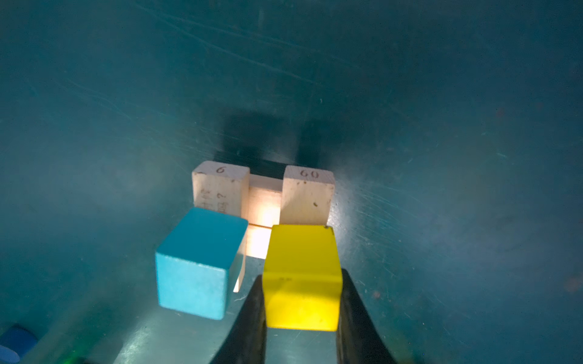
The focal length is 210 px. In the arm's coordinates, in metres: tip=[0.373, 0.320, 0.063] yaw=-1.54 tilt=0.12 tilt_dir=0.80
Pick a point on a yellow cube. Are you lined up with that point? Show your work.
Yellow cube: pixel (301, 277)
Spot straight below the gripper: (291, 283)
Error right in the image ≈ 0.006 m
Error up in the image ≈ 0.018 m
Image right, in the arm's axes = (cos(yaw), sin(yaw)) = (cos(-1.54), sin(-1.54)) = (0.031, -1.000)
Image up, in the arm's axes = (-sin(yaw), cos(yaw)) = (1.000, 0.031)
Move = error right × image right + error up × image up = 0.006 × (0.031, -1.000) + 0.018 × (1.000, 0.031) = (0.018, -0.005) m
Goal = tip + move = (0.373, 0.320) + (0.018, -0.005) = (0.391, 0.315) m
Length of the move = √(0.018² + (-0.005)²) = 0.019 m
Lined up (within 0.02 m)? 0.019 < 0.02, so yes
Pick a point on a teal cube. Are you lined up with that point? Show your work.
Teal cube: pixel (196, 261)
Spot straight below the gripper: (291, 283)
Error right in the image ≈ -0.035 m
Error up in the image ≈ 0.020 m
Image right, in the arm's axes = (cos(yaw), sin(yaw)) = (cos(-1.54), sin(-1.54)) = (0.031, -1.000)
Image up, in the arm's axes = (-sin(yaw), cos(yaw)) = (1.000, 0.031)
Move = error right × image right + error up × image up = -0.035 × (0.031, -1.000) + 0.020 × (1.000, 0.031) = (0.019, 0.036) m
Goal = tip + move = (0.373, 0.320) + (0.019, 0.036) = (0.392, 0.356) m
Length of the move = √(0.019² + 0.036²) = 0.041 m
Lined up (within 0.02 m)? 0.041 ≥ 0.02, so no
